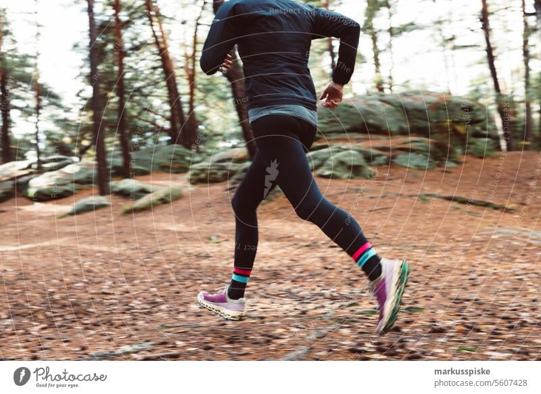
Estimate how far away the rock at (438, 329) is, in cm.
289.8
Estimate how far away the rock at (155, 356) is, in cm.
267.8
